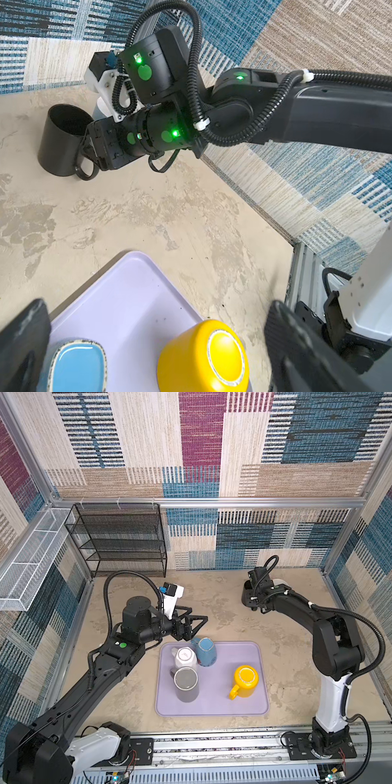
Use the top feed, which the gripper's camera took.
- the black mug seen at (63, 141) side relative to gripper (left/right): Left
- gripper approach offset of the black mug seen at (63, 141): 326 millimetres
